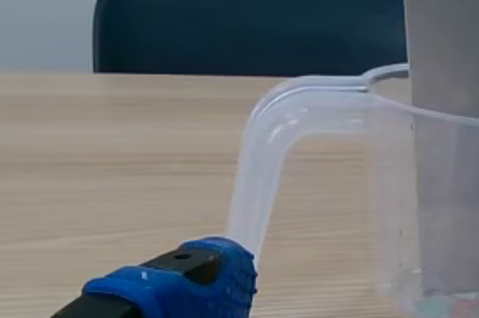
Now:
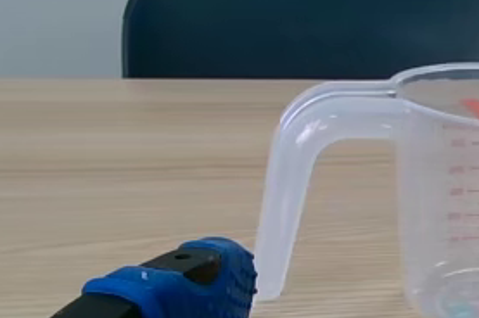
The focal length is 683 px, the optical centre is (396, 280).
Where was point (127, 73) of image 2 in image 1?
[98, 68]
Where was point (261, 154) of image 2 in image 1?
[234, 150]
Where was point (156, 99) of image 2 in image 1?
[127, 94]
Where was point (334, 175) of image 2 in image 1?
[306, 172]
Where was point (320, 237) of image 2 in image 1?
[292, 233]
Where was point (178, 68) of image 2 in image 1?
[151, 63]
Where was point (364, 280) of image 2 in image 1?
[334, 276]
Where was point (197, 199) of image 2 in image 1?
[168, 194]
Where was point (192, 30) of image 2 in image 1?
[165, 25]
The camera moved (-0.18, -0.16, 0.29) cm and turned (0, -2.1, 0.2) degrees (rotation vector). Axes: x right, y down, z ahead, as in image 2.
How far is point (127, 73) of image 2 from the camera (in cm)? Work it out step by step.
Match in image 1: (98, 68)
Lens distortion: small
With the camera's turn undone = (98, 68) rotated by (0, 2.1, -0.2) degrees = (127, 72)
Shift in y = 72 - 73 = -1 px, too small to triangulate
Depth ~ 68.1 cm
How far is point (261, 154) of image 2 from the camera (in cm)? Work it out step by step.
Match in image 1: (234, 150)
Lens distortion: small
With the camera's turn undone = (234, 150) rotated by (0, 2.1, -0.2) degrees = (260, 152)
Shift in y = 152 - 154 = -2 px, too small to triangulate
Depth ~ 42.4 cm
